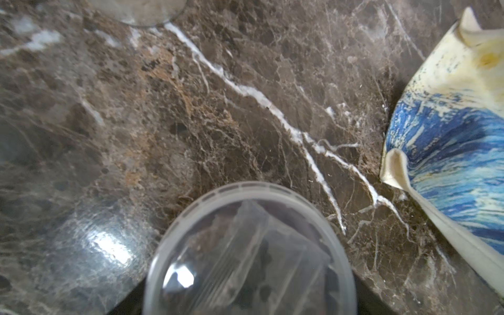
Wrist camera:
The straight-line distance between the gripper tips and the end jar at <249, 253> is 4 cm.
